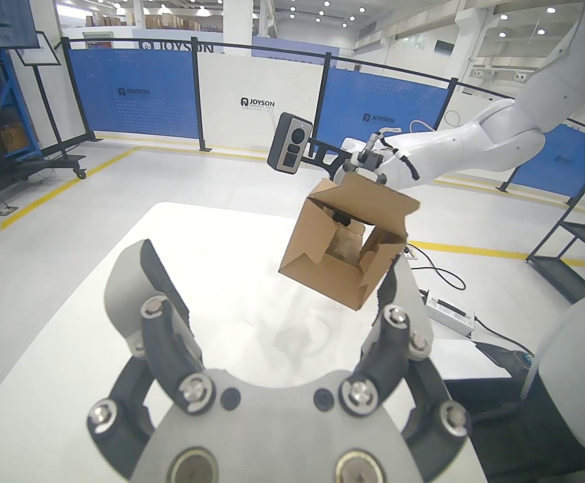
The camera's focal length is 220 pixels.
Query: distance from the spot at (506, 181) to the spot at (498, 239)?
(A) 116 centimeters (B) 187 centimeters (C) 302 centimeters (D) 72 centimeters
Result: (B) 187 centimeters
Query: Which sits in front relative to the camera, the spot at (143, 84) or the spot at (157, 406)?
(A) the spot at (157, 406) (B) the spot at (143, 84)
Result: (A) the spot at (157, 406)
Query: Is the camera more than 620 centimeters away from the spot at (88, 122)?
(A) No (B) Yes
Result: (A) No
Query: camera to the spot at (506, 181) distance pls
(A) 627 centimeters (B) 2824 centimeters (C) 295 centimeters (D) 1330 centimeters
Result: (C) 295 centimeters
Query: How far away from the viewer does the spot at (128, 90) sit?
(A) 510 centimeters (B) 252 centimeters
Result: (B) 252 centimeters
Query: Please estimate how far the spot at (227, 177) lies from the spot at (143, 84).
(A) 331 centimeters (B) 161 centimeters
Result: (B) 161 centimeters
Query: Let me know the depth of the spot at (227, 177).
(A) 129 centimeters (B) 234 centimeters
Result: (B) 234 centimeters
Query: Let me know the depth of the spot at (498, 239).
(A) 354 centimeters (B) 660 centimeters (C) 190 centimeters (D) 102 centimeters
Result: (C) 190 centimeters
